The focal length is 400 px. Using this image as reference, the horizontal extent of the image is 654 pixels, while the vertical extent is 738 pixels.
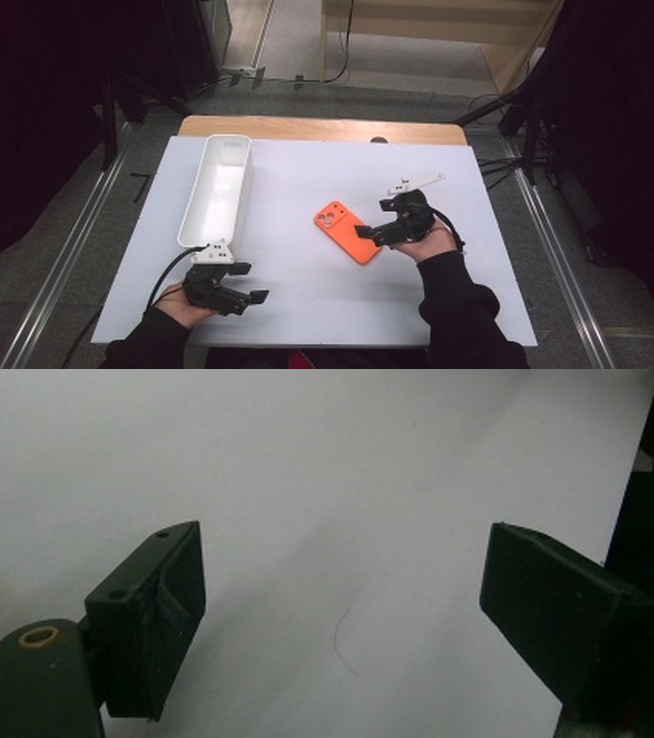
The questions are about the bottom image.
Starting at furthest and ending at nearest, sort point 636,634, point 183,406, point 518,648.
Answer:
point 183,406 > point 518,648 > point 636,634

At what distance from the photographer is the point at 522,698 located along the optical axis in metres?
0.15

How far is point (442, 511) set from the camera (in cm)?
17.9

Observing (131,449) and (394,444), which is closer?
(131,449)

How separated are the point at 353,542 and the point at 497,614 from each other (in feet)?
0.23

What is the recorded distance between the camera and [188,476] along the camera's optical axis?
0.15 meters

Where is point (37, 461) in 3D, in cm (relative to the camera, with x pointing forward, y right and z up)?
(12.9, -9.9, 3.1)

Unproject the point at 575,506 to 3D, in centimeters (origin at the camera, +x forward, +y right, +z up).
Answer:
(20.9, 12.6, 2.4)

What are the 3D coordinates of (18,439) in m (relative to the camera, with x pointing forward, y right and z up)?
(0.130, -0.107, 0.040)

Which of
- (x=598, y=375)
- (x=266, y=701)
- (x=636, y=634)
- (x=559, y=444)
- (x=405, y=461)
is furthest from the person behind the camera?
(x=598, y=375)

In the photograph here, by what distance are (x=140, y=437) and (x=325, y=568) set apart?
8.6cm

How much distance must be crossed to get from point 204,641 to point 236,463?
71 mm

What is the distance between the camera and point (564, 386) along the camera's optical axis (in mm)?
257

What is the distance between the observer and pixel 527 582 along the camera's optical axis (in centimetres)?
8.7

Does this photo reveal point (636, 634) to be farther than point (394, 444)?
No

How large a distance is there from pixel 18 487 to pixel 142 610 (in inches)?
3.83

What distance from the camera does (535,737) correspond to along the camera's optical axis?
0.15 metres

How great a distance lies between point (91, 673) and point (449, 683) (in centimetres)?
12.1

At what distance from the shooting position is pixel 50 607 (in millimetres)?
113

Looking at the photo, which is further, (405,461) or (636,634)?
(405,461)

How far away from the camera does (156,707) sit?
70mm

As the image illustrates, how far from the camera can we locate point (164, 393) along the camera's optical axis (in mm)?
158
